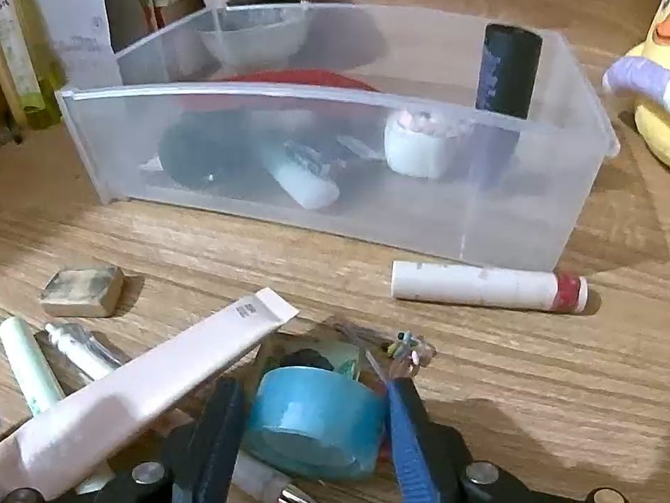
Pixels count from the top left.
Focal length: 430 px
If a visual-servo error is the blue tape roll's pixel position minus the tube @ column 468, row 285's, does the x part of that error point right or left?
(A) right (B) left
B
In a depth image where larger numbers mean farther from the camera, which would have the larger value, the blue tape roll or the tube?
(A) the tube (B) the blue tape roll
A
Pick the item nearer the photo's right edge: the tube or the blue tape roll?
(A) the blue tape roll (B) the tube
B
Suppose a depth sensor read the tube as exactly as far away as the blue tape roll, and the reading for the blue tape roll was accurate. Was the reading for the tube too high or too low?
(A) too high (B) too low
B
